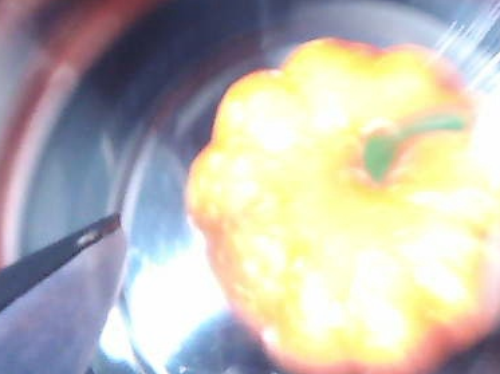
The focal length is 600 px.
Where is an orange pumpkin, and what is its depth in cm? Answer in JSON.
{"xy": [303, 158], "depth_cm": 13.2}
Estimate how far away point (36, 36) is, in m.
0.171
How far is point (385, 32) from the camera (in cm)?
21.9
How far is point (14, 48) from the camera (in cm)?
16.6
